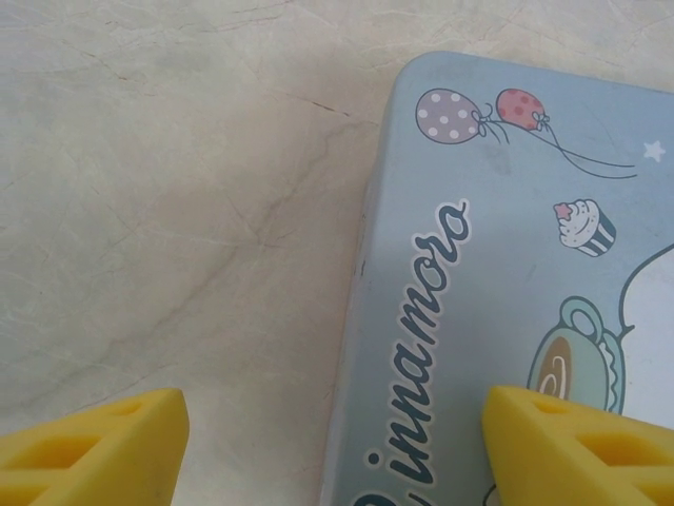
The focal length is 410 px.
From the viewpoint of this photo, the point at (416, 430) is 9 cm away.
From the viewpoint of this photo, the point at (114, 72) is 19 cm away.
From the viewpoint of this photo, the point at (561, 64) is 20 cm away.
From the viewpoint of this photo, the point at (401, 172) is 10 cm away.
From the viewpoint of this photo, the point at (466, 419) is 9 cm away.
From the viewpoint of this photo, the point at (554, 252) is 10 cm away.
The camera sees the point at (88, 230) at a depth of 17 cm.
